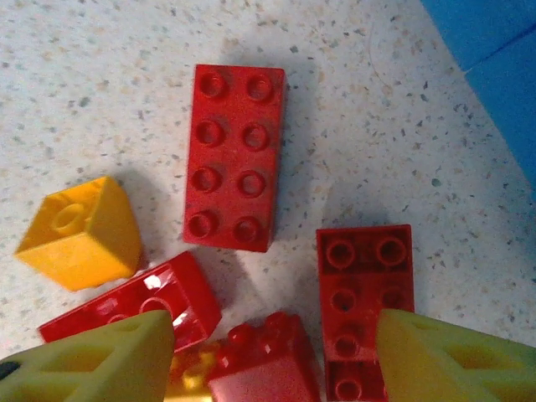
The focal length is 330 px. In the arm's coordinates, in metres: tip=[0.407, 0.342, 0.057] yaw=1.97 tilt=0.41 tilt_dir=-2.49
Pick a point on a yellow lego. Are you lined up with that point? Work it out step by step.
Yellow lego: at (82, 240)
Spot straight below the gripper: (285, 282)
Error right in the image ≈ -0.069 m
Error up in the image ≈ 0.022 m
Image right, in the arm's axes = (cos(yaw), sin(yaw)) = (cos(1.97), sin(1.97)) = (-0.389, 0.921)
Image up, in the arm's axes = (-sin(yaw), cos(yaw)) = (-0.921, -0.389)
Move = error right × image right + error up × image up = -0.069 × (-0.389, 0.921) + 0.022 × (-0.921, -0.389) = (0.007, -0.072) m
Target = tip + move = (0.407, 0.342) + (0.007, -0.072) = (0.414, 0.270) m
Length of the move = √(0.007² + (-0.072)²) = 0.072 m
Lined up (within 0.02 m)? 0.072 ≥ 0.02, so no
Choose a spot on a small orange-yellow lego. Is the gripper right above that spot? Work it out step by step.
Small orange-yellow lego: at (193, 364)
Spot straight below the gripper: (285, 282)
Error right in the image ≈ -0.035 m
Error up in the image ≈ -0.029 m
Image right, in the arm's axes = (cos(yaw), sin(yaw)) = (cos(1.97), sin(1.97)) = (-0.389, 0.921)
Image up, in the arm's axes = (-sin(yaw), cos(yaw)) = (-0.921, -0.389)
Move = error right × image right + error up × image up = -0.035 × (-0.389, 0.921) + (-0.029) × (-0.921, -0.389) = (0.040, -0.021) m
Target = tip + move = (0.407, 0.342) + (0.040, -0.021) = (0.447, 0.321) m
Length of the move = √(0.040² + (-0.021)²) = 0.045 m
Lined up (within 0.02 m)? 0.045 ≥ 0.02, so no
